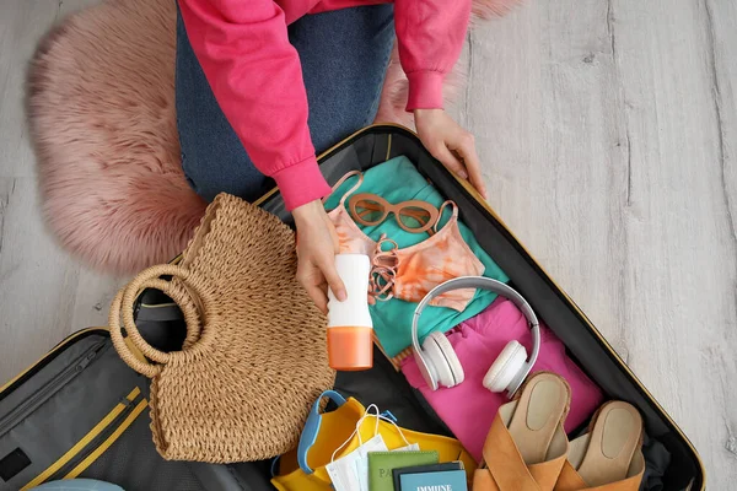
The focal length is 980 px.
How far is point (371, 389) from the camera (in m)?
1.62
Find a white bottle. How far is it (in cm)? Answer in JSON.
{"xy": [350, 317], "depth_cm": 135.0}
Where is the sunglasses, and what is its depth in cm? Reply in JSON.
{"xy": [401, 210], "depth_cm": 160.2}
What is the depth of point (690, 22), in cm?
194.1
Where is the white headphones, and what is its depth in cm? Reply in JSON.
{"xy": [447, 359], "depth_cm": 147.8}
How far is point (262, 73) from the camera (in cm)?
134.0
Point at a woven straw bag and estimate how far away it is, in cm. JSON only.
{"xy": [230, 341], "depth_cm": 142.7}
